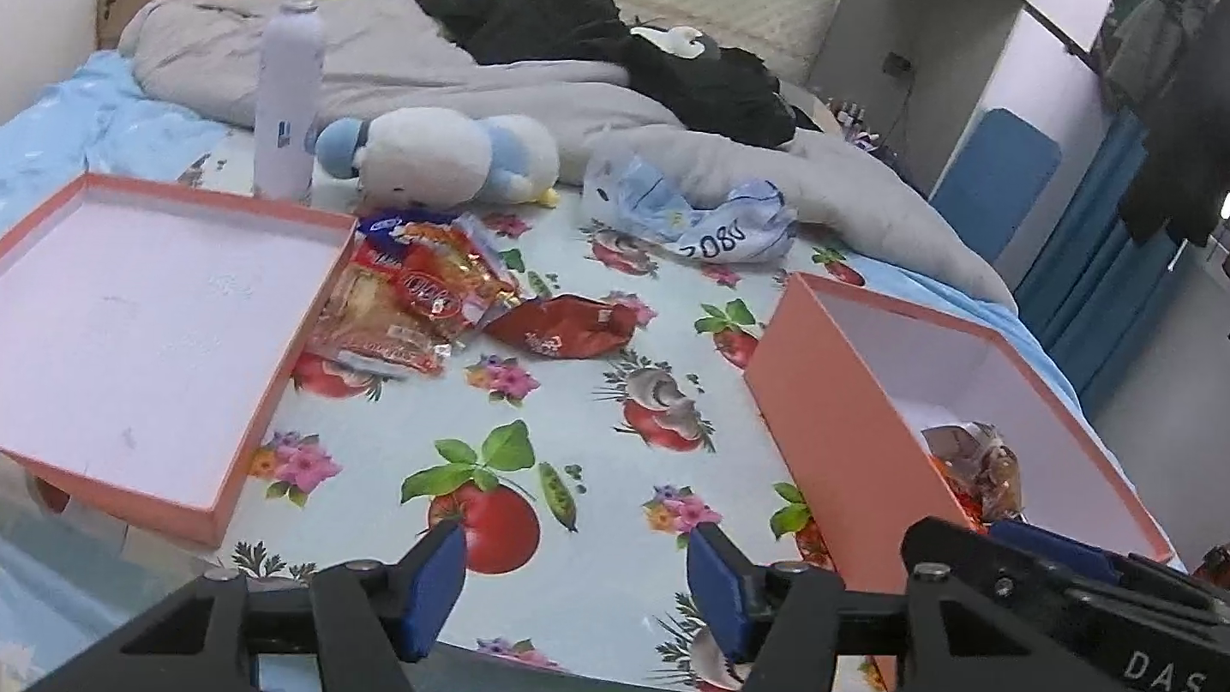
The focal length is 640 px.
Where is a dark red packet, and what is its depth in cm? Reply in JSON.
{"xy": [562, 329], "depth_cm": 54.1}
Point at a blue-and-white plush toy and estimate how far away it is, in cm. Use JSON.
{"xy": [442, 158], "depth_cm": 58.1}
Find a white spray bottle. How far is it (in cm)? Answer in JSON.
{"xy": [288, 98], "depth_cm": 47.1}
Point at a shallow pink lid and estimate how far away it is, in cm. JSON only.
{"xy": [108, 329], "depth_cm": 38.6}
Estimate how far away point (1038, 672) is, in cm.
5.8
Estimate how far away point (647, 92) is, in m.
1.01
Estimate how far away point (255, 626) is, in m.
0.08
